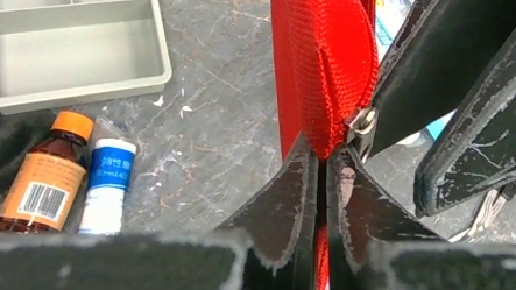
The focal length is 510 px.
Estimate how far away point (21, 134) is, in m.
0.406
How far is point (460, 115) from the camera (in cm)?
11.8
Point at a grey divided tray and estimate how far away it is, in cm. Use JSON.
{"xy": [70, 34], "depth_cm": 45.9}
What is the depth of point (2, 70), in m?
0.428
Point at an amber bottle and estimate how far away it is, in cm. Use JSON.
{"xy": [49, 177], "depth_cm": 36.8}
